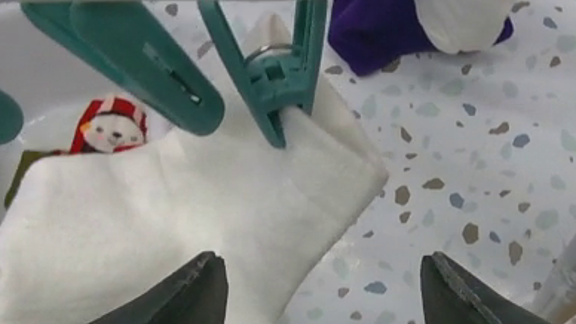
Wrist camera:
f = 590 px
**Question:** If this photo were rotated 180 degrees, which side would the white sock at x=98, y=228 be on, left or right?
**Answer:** right

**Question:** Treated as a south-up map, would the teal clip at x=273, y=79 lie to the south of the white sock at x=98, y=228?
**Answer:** yes

